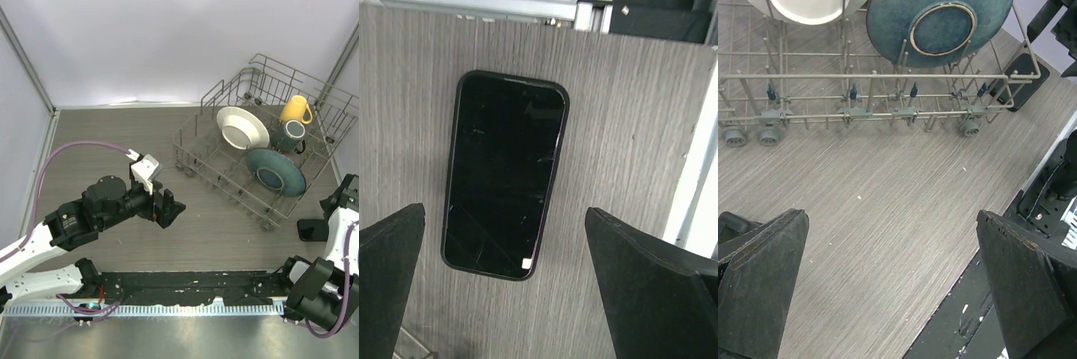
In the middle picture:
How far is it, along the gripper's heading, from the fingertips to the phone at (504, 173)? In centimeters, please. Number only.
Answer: 5.6
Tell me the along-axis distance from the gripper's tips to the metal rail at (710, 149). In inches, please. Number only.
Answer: 2.5
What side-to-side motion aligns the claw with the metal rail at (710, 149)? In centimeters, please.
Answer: 14.2 right
